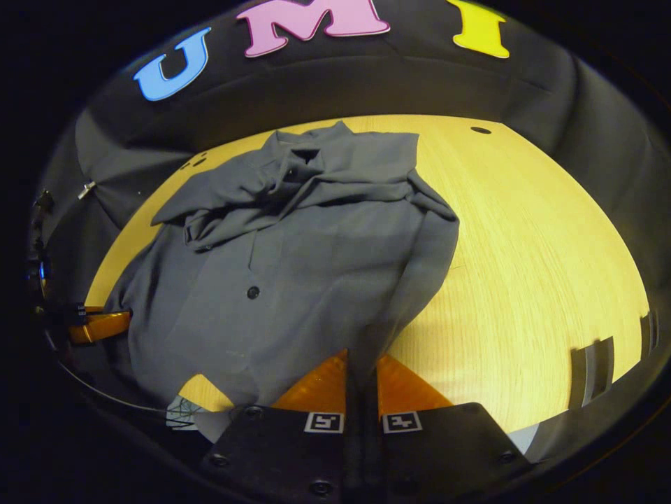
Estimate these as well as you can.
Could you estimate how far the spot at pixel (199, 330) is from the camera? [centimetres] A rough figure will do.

About 18cm from the camera.

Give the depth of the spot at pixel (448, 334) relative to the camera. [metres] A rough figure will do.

0.14m, roughly.

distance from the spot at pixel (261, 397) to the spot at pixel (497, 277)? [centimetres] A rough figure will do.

It comes to 23cm.

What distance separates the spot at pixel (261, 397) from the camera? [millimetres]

I'd say 127mm.

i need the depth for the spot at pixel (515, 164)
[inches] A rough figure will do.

Approximately 11in.

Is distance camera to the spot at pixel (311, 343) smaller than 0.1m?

No.

